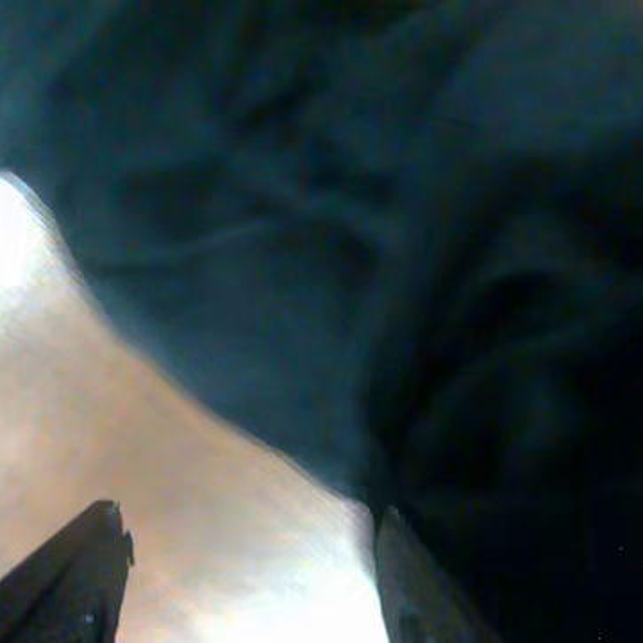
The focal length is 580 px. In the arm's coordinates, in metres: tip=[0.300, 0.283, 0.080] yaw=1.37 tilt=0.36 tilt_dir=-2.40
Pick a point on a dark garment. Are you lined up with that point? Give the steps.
Dark garment: pixel (579, 195)
Where the gripper would land: (300, 440)
Offset right in the picture ≈ 0.052 m
Offset up in the picture ≈ 0.054 m
Picture right, in the arm's axes = (cos(yaw), sin(yaw)) = (cos(1.37), sin(1.37)) = (0.199, 0.980)
Picture up, in the arm's axes = (-sin(yaw), cos(yaw)) = (-0.980, 0.199)
Move = offset right × picture right + offset up × picture up = 0.052 × (0.199, 0.980) + 0.054 × (-0.980, 0.199) = (-0.043, 0.062) m
Goal = tip + move = (0.300, 0.283) + (-0.043, 0.062) = (0.257, 0.345) m
Distance to move = √((-0.043)² + 0.062²) = 0.075 m
Lined up (within 0.02 m)? 0.075 ≥ 0.02, so no
